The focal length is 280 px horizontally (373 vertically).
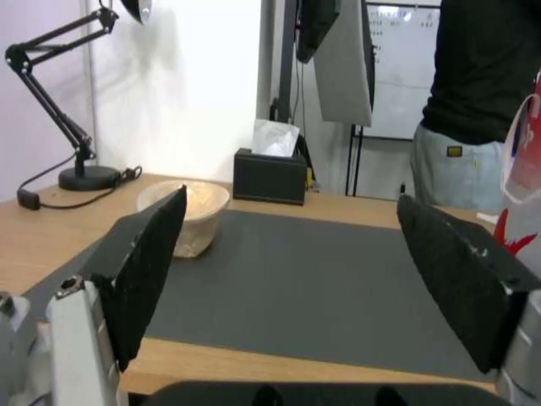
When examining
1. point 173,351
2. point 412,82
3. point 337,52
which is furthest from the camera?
point 412,82

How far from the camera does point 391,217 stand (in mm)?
721

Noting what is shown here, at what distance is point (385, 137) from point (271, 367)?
8.600 feet

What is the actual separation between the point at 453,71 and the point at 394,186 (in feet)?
6.048

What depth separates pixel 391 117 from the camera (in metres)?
2.578

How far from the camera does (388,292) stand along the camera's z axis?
16.69 inches

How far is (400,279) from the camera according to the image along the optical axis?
1.502 ft

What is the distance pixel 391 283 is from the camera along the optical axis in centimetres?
44.6

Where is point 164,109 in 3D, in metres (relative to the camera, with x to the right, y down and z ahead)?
(-0.335, -0.225, 0.870)

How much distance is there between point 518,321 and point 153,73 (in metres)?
0.950

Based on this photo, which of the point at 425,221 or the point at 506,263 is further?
the point at 425,221

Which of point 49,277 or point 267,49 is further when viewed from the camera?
point 267,49

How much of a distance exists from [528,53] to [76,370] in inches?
54.79

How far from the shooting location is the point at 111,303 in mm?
81

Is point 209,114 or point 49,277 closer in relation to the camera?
point 49,277

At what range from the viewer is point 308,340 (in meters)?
0.328

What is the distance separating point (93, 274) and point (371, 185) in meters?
2.947

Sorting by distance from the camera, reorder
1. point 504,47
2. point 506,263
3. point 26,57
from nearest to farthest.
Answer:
point 506,263, point 26,57, point 504,47

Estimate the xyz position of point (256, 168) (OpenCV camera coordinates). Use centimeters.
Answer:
(-3.5, -7.1, 73.0)

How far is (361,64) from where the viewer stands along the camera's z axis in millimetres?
1646

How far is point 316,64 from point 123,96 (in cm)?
142.8

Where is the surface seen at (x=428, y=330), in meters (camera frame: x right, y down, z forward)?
(0.208, 0.124, 0.356)

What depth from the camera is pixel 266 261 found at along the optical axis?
0.479 m
